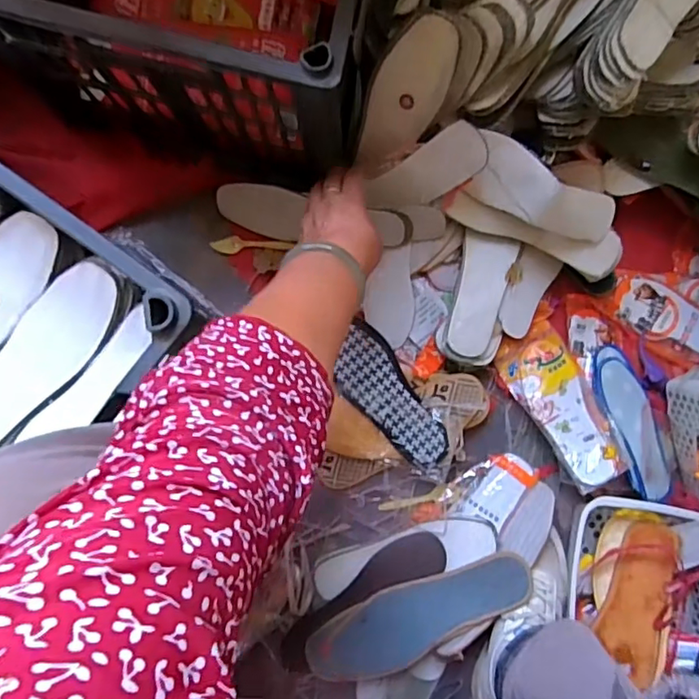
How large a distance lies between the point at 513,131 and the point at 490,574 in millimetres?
538

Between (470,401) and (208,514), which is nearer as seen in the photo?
(208,514)

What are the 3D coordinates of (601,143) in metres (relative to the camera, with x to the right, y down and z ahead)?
(0.318, -0.258, 0.680)

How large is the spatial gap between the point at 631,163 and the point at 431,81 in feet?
0.96

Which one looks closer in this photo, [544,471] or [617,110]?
[617,110]

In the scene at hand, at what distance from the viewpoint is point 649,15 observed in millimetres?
537

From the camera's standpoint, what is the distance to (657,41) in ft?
1.78

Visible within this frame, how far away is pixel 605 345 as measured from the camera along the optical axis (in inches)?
27.73

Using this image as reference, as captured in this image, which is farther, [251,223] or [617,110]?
[251,223]

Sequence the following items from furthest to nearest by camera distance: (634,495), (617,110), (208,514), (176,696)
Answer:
1. (634,495)
2. (617,110)
3. (208,514)
4. (176,696)

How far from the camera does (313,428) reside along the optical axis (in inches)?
12.99

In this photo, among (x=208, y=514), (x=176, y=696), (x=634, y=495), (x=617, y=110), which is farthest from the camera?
(x=634, y=495)

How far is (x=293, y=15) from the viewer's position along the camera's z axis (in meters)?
0.68

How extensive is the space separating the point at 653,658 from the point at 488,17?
0.70 metres

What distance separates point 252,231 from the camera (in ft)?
2.38

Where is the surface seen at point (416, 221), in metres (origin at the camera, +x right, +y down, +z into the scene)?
(0.082, -0.148, 0.654)

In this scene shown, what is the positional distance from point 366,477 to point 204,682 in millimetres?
523

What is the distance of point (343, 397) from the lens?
0.68m

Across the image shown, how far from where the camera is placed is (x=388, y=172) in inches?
23.92

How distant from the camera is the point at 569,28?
57.5cm

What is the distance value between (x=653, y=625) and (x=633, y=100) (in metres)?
0.59

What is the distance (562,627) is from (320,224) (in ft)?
1.47

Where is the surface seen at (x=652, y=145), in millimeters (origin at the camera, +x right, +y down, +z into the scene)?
(374, -250, 658)
